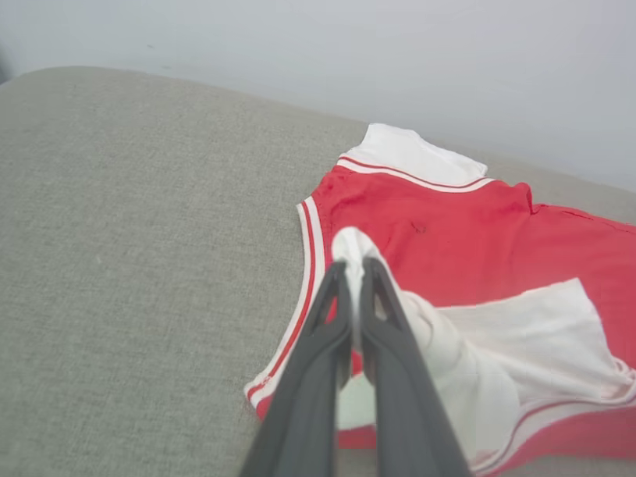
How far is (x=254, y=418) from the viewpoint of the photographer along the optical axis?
0.691 ft

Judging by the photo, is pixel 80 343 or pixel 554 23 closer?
pixel 80 343

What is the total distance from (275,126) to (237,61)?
0.296 metres

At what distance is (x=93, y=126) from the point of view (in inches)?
14.37

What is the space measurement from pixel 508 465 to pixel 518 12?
1.837 ft

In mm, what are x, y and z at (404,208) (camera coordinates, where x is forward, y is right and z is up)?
(326, 75, 27)

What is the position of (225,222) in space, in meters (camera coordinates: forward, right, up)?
(0.301, -0.068, 0.012)

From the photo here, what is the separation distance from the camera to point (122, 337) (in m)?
0.233

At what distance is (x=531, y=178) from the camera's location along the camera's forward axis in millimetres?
416

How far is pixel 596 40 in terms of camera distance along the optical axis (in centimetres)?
49.6

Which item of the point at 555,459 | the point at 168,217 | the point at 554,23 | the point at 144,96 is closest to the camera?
the point at 555,459

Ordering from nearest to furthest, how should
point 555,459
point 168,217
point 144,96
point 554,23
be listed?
point 555,459, point 168,217, point 144,96, point 554,23

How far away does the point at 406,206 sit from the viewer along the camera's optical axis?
329 millimetres

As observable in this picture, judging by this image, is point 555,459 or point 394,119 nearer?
point 555,459

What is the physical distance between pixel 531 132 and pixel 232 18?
512mm

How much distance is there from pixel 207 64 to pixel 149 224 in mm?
455

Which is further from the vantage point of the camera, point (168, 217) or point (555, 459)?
point (168, 217)

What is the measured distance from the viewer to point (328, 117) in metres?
0.444

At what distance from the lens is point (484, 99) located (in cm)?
59.2

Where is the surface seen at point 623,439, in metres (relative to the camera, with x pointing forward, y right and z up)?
(0.215, 0.195, -0.130)

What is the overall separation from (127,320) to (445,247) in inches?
9.11

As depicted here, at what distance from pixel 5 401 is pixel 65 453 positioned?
43mm

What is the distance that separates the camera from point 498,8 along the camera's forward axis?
49.9 centimetres
